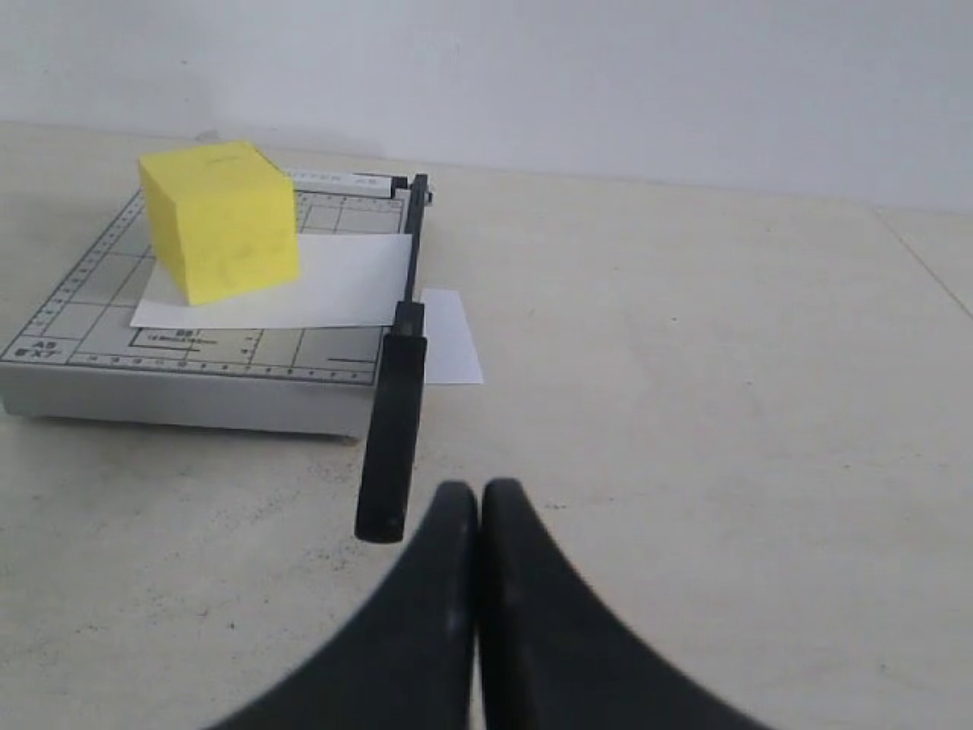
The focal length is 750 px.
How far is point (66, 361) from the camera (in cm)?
35.2
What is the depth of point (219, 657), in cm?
28.3
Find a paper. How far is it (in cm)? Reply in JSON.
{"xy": [350, 285], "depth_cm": 42.9}
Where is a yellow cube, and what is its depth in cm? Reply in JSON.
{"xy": [218, 198], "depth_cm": 37.3}
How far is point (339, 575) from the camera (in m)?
0.316
